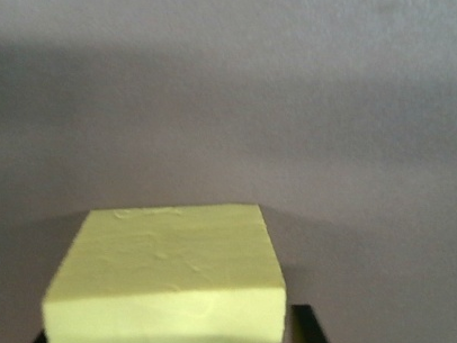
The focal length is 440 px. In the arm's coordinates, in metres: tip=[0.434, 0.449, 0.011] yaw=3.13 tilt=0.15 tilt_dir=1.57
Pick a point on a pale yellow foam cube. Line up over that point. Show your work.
Pale yellow foam cube: pixel (168, 337)
Spot straight below the gripper: (186, 317)
Offset right in the picture ≈ -0.001 m
Offset up in the picture ≈ 0.026 m (as if seen from straight overhead; perspective puts the point's pixel below the landing spot)
Picture right, in the arm's axes = (cos(yaw), sin(yaw)) = (cos(3.13), sin(3.13)) = (-1.000, 0.012)
Picture up, in the arm's axes = (-sin(yaw), cos(yaw)) = (-0.012, -1.000)
Move = offset right × picture right + offset up × picture up = -0.001 × (-1.000, 0.012) + 0.026 × (-0.012, -1.000) = (0.001, -0.026) m
New position = tip + move = (0.434, 0.449) + (0.001, -0.026) = (0.435, 0.423) m
Length of the move = √(0.001² + (-0.026)²) = 0.026 m
Lined up already (within 0.02 m)? 0.026 ≥ 0.02, so no
